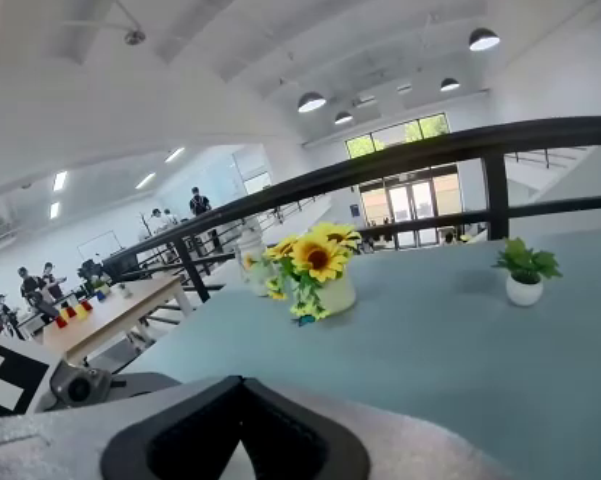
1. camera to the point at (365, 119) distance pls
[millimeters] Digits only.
5689
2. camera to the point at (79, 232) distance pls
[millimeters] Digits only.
3875
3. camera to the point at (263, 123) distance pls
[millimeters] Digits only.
5133
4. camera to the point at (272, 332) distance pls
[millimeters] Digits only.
409
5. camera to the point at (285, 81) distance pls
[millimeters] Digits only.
4392
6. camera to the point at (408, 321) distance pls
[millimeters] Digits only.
346
